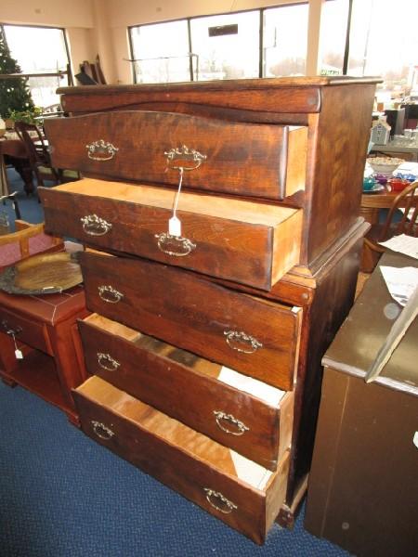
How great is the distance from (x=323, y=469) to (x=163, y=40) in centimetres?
860

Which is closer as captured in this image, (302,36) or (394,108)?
(394,108)

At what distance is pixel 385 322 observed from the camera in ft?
3.11

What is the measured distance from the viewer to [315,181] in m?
0.75

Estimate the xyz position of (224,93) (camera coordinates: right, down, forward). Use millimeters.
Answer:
(28, -340, 716)

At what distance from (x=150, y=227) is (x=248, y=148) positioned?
269 millimetres

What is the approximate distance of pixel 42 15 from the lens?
23.0 ft

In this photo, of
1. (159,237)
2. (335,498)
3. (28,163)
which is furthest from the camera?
(28,163)

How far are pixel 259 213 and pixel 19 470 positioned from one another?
122 cm

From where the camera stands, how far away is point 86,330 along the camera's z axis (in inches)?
46.1

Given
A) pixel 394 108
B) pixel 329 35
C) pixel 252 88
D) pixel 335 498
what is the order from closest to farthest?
pixel 252 88
pixel 335 498
pixel 394 108
pixel 329 35

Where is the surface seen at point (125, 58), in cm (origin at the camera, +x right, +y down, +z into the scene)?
(-172, -456, 809)

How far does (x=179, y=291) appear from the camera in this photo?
2.99 feet

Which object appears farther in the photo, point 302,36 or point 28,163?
point 302,36

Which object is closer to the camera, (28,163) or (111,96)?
(111,96)

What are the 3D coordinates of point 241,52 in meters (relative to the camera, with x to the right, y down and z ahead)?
(0.59, -4.07, 7.03)

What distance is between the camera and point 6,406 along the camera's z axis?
64.4 inches

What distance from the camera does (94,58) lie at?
820cm

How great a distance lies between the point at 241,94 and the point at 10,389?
1.61m

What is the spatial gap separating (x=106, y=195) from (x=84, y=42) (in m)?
8.62

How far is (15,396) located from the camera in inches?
66.3

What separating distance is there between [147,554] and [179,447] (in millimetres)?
345

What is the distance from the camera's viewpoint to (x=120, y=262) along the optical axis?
99 centimetres
